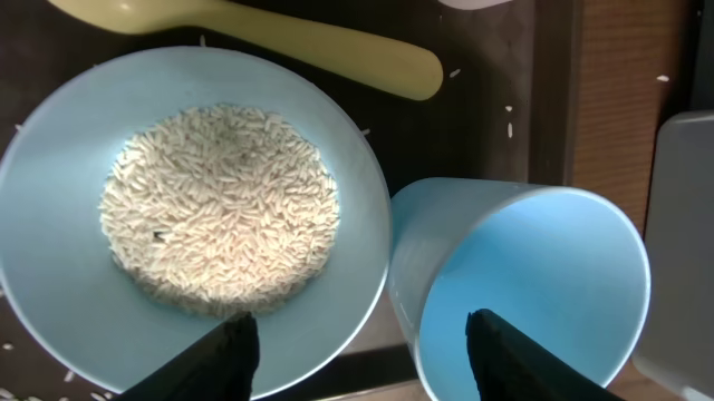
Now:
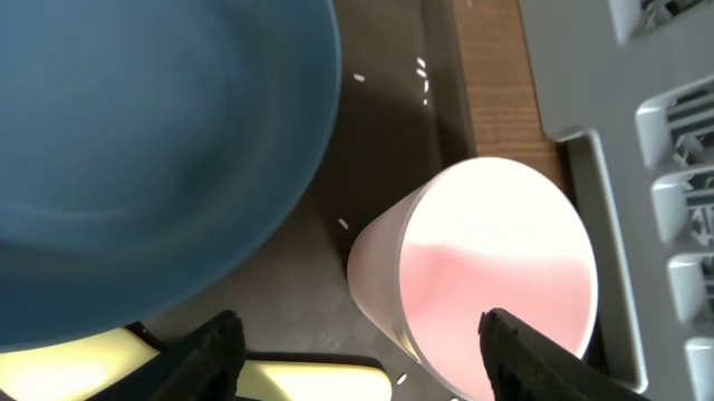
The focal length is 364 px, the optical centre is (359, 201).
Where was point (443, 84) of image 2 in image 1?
out of view
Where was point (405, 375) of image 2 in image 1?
[460, 68]
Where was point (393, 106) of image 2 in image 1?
out of view
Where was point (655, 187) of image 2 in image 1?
out of view
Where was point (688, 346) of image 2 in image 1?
out of view
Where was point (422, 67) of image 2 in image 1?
out of view
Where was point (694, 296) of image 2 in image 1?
out of view
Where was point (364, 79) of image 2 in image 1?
out of view
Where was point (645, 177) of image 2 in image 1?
out of view
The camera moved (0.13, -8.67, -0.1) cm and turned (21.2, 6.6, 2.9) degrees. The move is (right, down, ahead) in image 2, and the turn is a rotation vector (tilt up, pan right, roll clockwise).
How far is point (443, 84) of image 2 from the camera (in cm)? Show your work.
Match in image 1: out of view, so can't triangulate
Depth by eye ≈ 21.8 cm
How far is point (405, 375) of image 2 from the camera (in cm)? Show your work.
Match in image 1: (460, 68)
Lens distortion: small
Without the rotation = (460, 68) rotated by (-21.2, -6.6, -2.9) degrees = (408, 206)
Disparity in y = 206 − 375 = -169 px
Pixels from centre = 206 − 201 = 5 px
Depth = (focal length × move down − pixels from centre × move ahead) ÷ disparity = (364 × (-8.67) − 5 × (-0.1)) ÷ (-169) = (-3155.88 − (-0.5)) ÷ (-169) = -3155.38 ÷ (-169) = 18.7 cm
